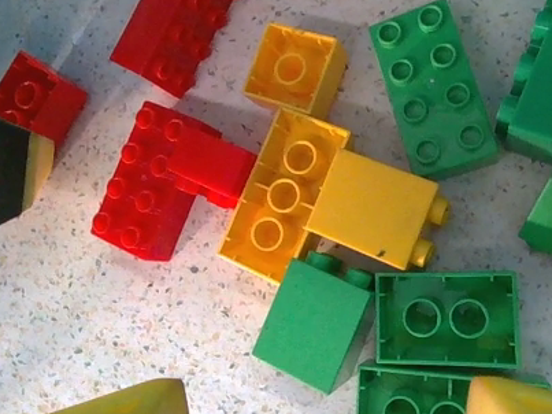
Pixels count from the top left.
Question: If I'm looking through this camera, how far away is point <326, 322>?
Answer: approx. 18.5 cm

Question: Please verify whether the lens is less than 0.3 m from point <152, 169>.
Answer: yes

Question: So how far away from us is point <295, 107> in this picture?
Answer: approx. 20.9 cm

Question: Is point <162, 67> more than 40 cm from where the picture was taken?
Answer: no

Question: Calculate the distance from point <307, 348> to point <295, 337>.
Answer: approx. 0.6 cm

